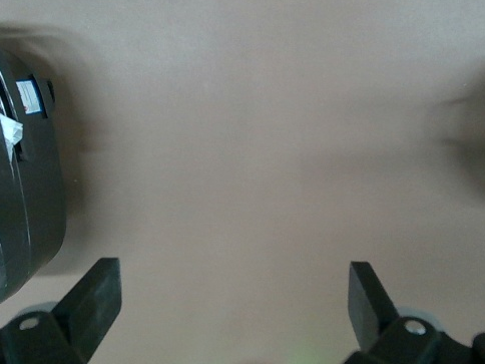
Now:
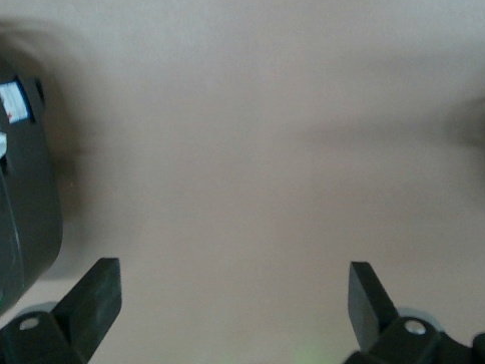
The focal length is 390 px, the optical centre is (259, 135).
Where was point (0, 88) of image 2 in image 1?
[18, 83]
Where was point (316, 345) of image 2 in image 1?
[307, 340]
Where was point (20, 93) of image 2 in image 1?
[34, 90]
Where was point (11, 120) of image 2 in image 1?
[27, 112]
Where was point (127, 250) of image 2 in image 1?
[127, 246]
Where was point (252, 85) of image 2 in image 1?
[246, 87]
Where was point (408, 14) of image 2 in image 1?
[386, 23]
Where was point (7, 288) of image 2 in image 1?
[15, 269]
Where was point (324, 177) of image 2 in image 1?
[313, 174]
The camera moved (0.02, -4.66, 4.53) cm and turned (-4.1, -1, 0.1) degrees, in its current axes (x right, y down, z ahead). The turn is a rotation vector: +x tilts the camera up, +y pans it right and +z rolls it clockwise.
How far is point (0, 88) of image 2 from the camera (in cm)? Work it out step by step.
Match in image 1: (18, 83)
Lens distortion: small
With the camera's turn undone = (18, 83) rotated by (4.1, 1, -0.1) degrees = (24, 55)
Parallax in y = 55 - 88 = -33 px
Pixels from centre = 55 - 135 = -80 px
Depth = (focal length · move down - pixels from centre · move ahead) / parallax = (390 · (-4.66) - (-80) · 4.53) / (-33) = (-1817.4 - (-362.4)) / (-33) = -1455 / (-33) = 44.1 cm
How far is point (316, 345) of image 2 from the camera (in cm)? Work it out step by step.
Match in image 1: (307, 340)
Lens distortion: small
With the camera's turn undone = (307, 340) rotated by (4.1, 1, -0.1) degrees = (313, 306)
Parallax in y = 306 - 345 = -39 px
Pixels from centre = 306 - 135 = 171 px
Depth = (focal length · move down - pixels from centre · move ahead) / parallax = (390 · (-4.66) - 171 · 4.53) / (-39) = (-1817.4 - 774.63) / (-39) = -2592.03 / (-39) = 66.5 cm
